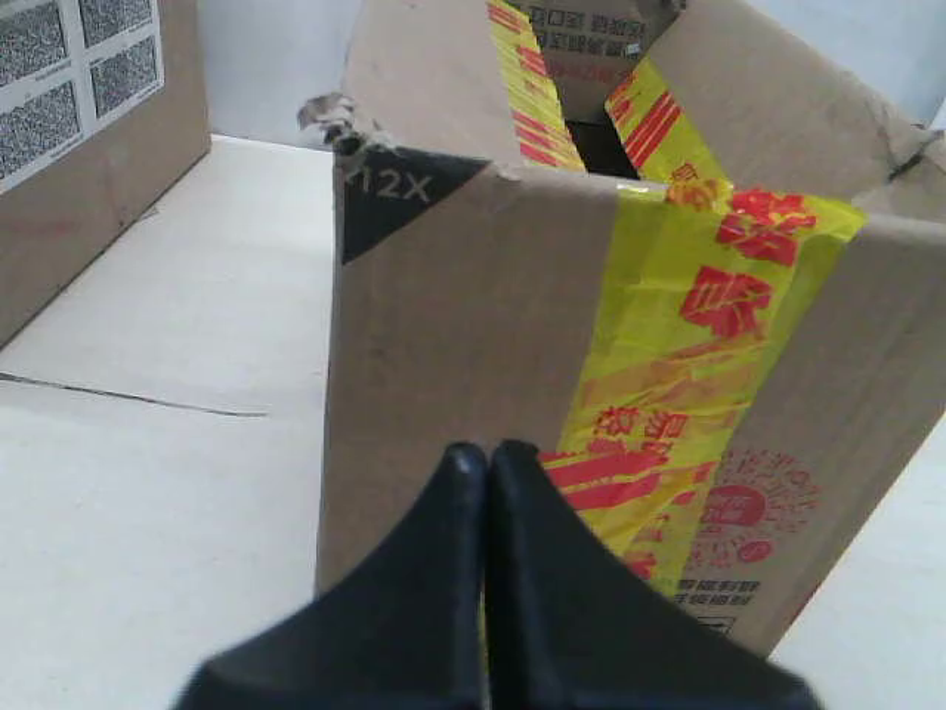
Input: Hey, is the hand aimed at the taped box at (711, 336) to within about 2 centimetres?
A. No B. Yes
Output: A.
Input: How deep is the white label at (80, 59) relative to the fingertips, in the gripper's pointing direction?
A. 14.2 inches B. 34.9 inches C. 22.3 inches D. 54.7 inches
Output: A.
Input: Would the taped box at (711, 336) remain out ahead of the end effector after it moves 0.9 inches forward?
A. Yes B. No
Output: A.
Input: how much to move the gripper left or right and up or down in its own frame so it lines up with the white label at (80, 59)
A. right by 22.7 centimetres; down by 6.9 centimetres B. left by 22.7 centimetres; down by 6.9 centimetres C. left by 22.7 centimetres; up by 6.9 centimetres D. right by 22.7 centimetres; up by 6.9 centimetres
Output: C.
